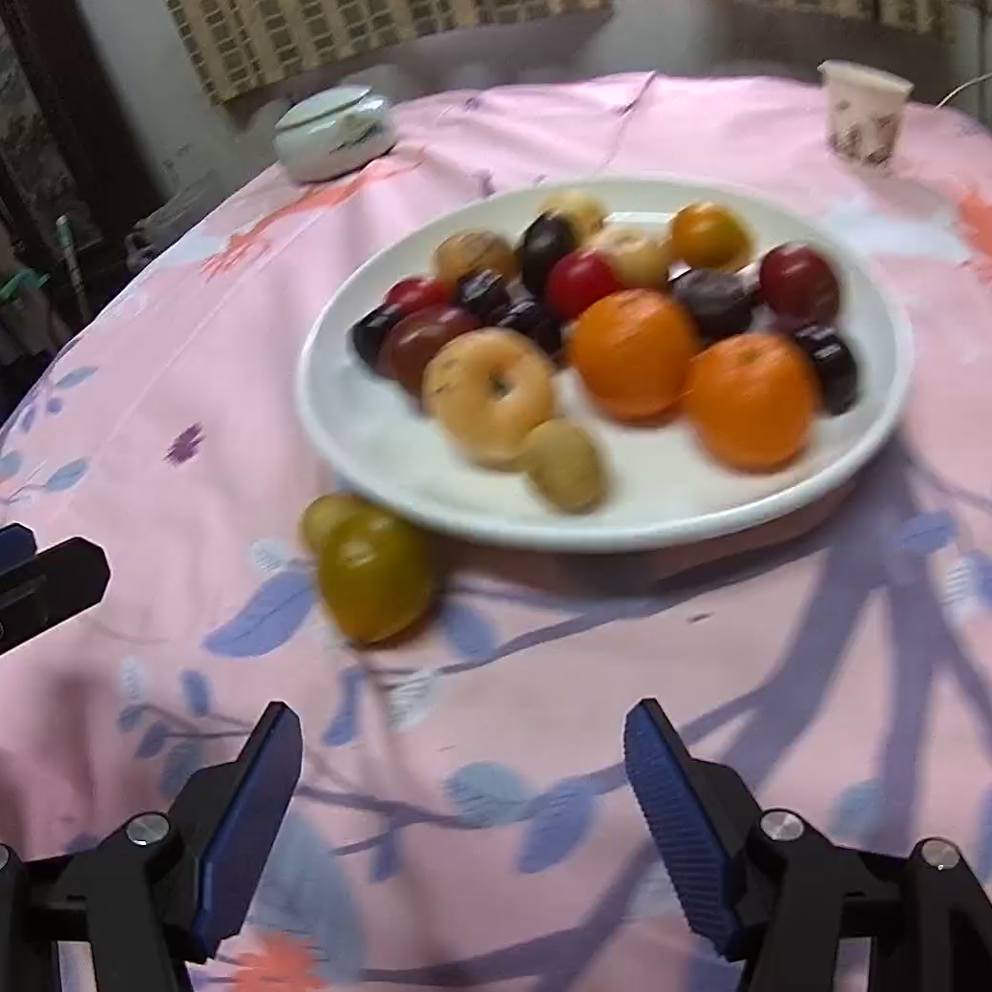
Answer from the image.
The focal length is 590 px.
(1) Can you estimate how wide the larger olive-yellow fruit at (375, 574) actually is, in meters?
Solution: 0.036 m.
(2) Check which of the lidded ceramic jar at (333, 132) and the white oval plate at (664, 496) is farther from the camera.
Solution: The lidded ceramic jar.
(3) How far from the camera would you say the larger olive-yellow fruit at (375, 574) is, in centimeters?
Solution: 16.8 cm.
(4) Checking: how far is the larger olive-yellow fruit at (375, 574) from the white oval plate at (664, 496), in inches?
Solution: 3.8 in.
